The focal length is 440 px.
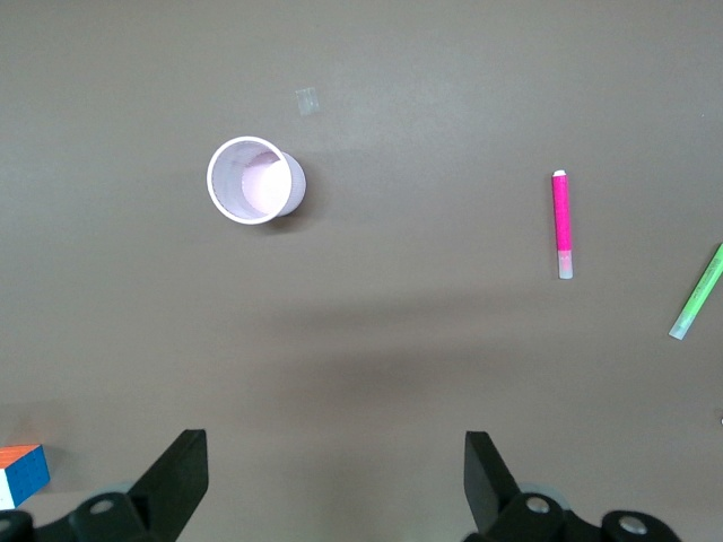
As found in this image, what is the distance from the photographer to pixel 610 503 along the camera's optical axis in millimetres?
594

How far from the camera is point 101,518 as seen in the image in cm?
9.9

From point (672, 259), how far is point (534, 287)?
16.9 cm

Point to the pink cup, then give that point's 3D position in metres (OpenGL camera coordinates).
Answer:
[254,180], at (-0.138, 0.120, -0.546)

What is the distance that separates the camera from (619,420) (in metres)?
0.574

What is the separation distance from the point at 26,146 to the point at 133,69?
0.584 feet

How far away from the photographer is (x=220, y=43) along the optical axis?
0.525 metres

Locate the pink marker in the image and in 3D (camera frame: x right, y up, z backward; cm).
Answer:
(562, 224), at (23.9, 6.3, -52.8)

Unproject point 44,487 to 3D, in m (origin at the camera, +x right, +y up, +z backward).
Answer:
(-0.480, -0.317, -0.650)

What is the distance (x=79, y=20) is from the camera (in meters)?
0.532

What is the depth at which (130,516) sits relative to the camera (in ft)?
0.330

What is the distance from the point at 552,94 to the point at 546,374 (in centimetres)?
34.8

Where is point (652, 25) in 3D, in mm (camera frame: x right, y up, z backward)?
(325, 283, -491)

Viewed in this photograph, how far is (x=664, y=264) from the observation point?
0.536 m

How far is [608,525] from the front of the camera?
0.096m

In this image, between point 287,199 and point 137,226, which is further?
point 137,226

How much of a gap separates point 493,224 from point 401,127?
0.163m

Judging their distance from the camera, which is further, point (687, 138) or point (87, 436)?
point (87, 436)

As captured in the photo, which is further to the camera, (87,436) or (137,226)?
(87,436)
